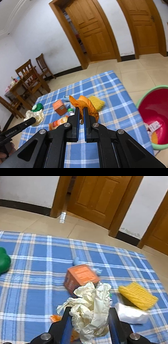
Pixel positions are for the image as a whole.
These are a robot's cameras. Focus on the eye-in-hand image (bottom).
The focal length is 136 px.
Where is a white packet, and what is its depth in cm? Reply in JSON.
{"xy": [131, 315], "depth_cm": 23.9}
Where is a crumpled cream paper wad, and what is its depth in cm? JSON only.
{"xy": [91, 313], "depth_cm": 10.0}
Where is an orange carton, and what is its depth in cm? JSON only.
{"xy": [81, 276], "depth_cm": 24.2}
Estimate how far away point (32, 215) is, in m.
1.637
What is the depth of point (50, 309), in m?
0.226
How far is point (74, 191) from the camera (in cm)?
183.2
